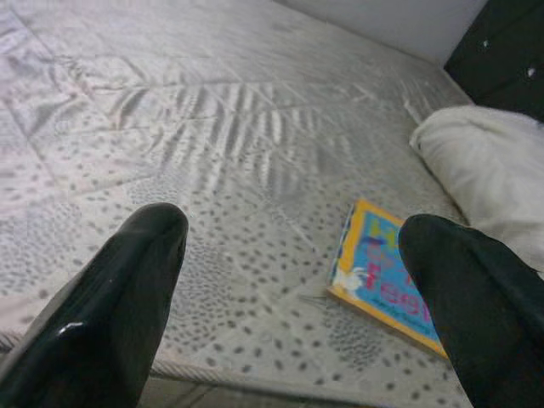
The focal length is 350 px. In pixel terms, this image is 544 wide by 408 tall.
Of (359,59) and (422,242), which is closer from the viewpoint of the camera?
(422,242)

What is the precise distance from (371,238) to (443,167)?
11.40 inches

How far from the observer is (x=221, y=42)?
809 mm

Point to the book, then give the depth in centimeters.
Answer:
[387,275], 42.1 centimeters

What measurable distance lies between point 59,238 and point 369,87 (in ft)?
2.843

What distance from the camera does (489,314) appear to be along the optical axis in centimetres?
6.8

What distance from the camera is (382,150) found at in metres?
0.695

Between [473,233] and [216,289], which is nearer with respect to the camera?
[473,233]

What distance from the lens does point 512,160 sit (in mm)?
534

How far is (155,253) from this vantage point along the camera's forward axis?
0.249ft

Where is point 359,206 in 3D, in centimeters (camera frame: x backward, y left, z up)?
(-50.6, -12.2, -0.7)

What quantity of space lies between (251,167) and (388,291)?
246 millimetres

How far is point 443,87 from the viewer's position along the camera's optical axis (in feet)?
4.055

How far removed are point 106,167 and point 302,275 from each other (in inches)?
10.14

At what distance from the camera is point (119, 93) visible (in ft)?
1.706

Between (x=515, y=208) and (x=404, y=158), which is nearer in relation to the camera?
(x=515, y=208)

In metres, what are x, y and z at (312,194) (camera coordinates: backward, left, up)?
(-0.501, -0.052, 0.012)

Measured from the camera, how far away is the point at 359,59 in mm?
1123
